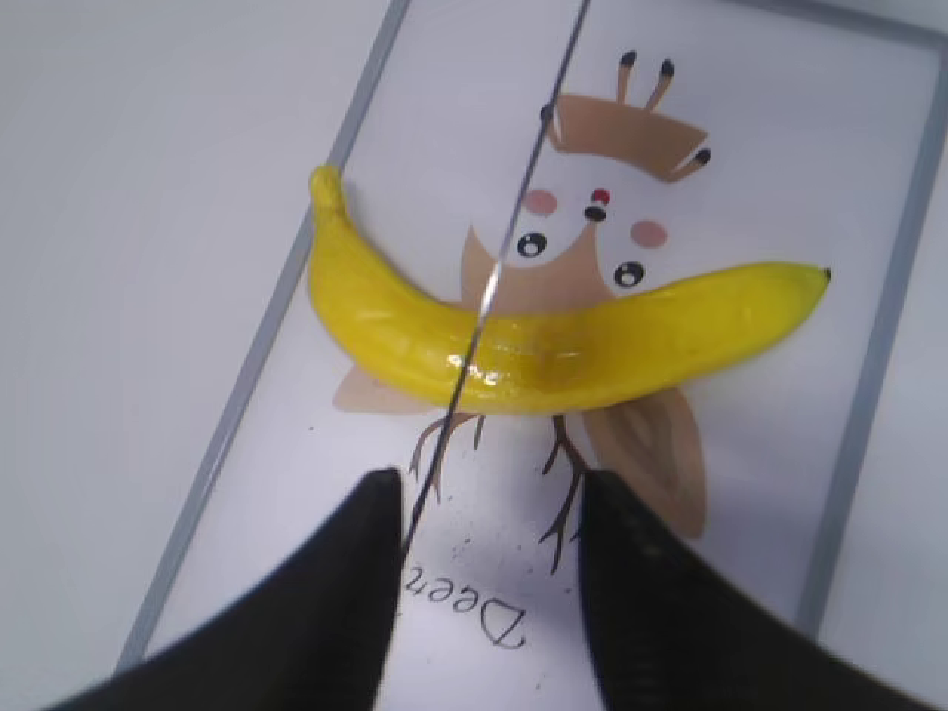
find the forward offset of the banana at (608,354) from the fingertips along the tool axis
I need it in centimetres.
11.7 cm more.

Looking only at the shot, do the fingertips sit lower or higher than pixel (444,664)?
The fingertips are higher in the shot.

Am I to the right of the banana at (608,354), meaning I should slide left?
No.

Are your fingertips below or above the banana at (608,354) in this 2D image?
In the 2D image, the fingertips are below the banana at (608,354).

